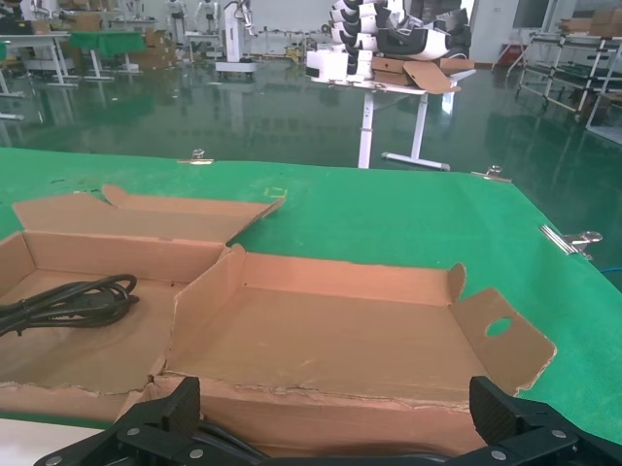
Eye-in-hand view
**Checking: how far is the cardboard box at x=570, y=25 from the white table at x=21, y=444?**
4.872 metres

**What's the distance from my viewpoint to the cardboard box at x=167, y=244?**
0.402 metres

